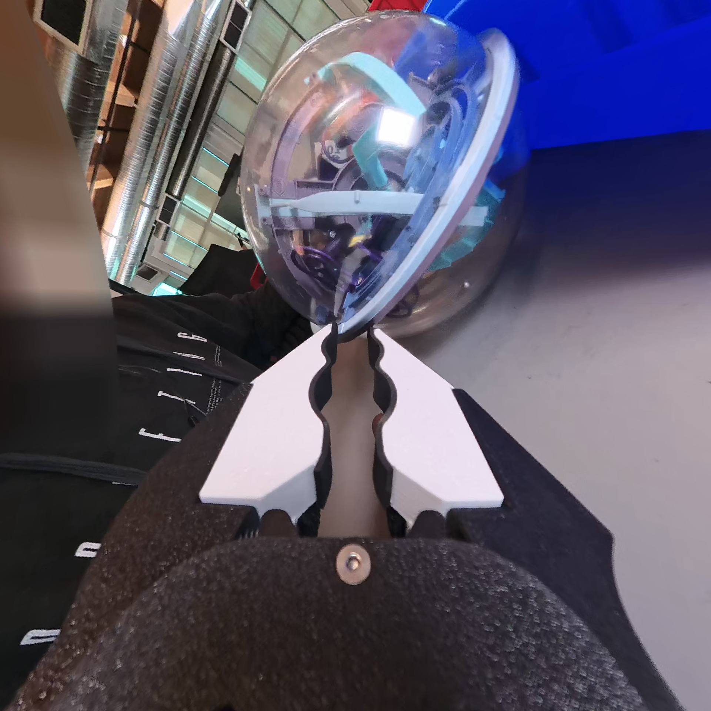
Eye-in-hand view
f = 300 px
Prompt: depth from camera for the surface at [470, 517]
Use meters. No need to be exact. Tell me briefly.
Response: Estimated at 0.06 meters.

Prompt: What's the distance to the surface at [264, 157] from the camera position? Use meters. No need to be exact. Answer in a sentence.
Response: I'd say 0.14 meters.

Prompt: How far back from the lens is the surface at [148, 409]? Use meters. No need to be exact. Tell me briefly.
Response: Looks like 0.31 meters.

